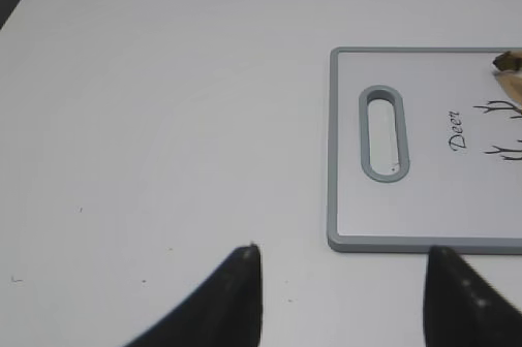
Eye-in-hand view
**How close are the fingertips to the grey slot handle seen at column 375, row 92, distance-wise? (Unit: m)**
0.366

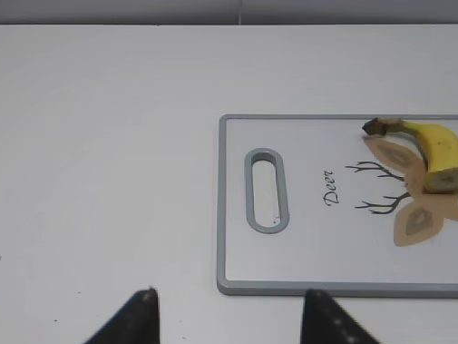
**How close are the fingertips to the grey slot handle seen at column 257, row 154, distance-wise? (Unit: m)**
0.365

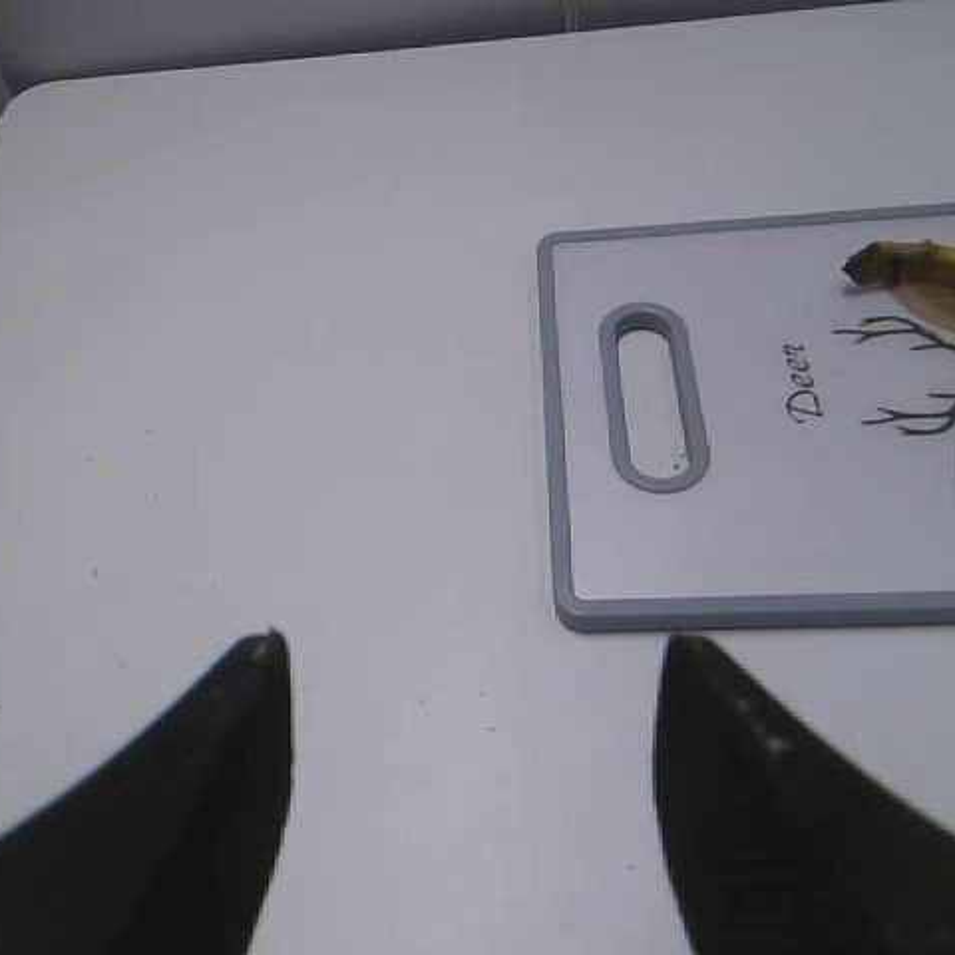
**How close are the fingertips to the grey slot handle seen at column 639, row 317, distance-wise? (Unit: m)**
0.368

